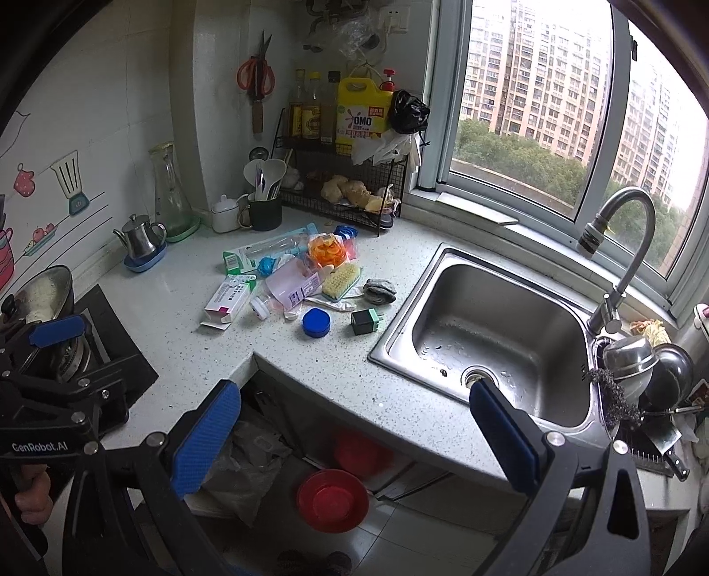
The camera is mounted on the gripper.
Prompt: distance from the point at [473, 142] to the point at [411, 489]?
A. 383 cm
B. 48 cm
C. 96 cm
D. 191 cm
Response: C. 96 cm

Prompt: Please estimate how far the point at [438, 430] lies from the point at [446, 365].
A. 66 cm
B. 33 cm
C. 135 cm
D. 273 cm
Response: B. 33 cm

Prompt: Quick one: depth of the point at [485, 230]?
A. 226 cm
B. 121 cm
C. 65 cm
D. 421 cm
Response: C. 65 cm

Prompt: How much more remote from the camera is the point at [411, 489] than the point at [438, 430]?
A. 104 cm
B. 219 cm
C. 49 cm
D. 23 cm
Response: D. 23 cm

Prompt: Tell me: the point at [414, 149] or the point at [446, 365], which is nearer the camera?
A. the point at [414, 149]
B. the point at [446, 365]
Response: A. the point at [414, 149]

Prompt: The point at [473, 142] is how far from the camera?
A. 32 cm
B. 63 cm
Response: B. 63 cm

